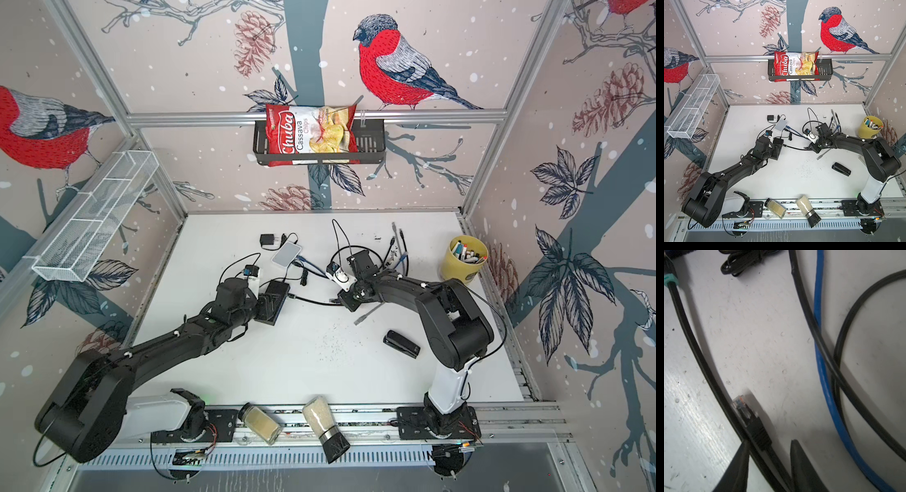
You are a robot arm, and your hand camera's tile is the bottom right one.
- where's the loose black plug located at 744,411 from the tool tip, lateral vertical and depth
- 1.9 centimeters to the left, 1.0 centimeters up, 2.1 centimeters forward
